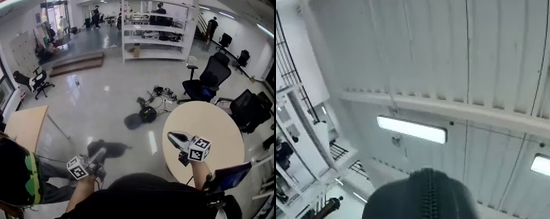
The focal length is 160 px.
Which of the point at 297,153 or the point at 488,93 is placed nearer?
the point at 488,93

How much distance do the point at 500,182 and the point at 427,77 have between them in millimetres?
1902

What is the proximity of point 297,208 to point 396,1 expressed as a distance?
12.998ft

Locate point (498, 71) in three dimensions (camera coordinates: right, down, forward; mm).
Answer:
(868, -422, 1574)

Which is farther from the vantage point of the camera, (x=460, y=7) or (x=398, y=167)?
(x=398, y=167)

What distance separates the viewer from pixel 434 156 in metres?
2.766

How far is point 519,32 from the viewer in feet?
4.276

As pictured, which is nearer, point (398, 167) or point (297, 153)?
point (297, 153)

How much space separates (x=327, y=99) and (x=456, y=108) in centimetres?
876.2

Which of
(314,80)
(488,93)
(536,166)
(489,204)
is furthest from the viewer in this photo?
(314,80)

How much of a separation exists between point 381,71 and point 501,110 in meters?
1.834

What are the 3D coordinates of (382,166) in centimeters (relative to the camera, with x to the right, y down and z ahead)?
(-81.2, 145.7, 398.8)

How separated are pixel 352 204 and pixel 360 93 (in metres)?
5.742

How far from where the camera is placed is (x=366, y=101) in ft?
9.403

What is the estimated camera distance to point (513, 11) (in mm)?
1265

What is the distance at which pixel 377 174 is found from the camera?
4.471 meters

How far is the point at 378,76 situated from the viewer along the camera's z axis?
2676 millimetres

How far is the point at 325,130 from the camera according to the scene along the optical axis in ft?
26.230

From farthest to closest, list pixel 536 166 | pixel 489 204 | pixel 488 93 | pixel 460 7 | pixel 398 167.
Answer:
pixel 398 167
pixel 489 204
pixel 488 93
pixel 460 7
pixel 536 166

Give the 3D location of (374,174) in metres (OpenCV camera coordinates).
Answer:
(-1.187, 1.873, 4.473)

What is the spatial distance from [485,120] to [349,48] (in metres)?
2.490

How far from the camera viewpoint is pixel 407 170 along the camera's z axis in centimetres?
352.6

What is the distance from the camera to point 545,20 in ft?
3.689
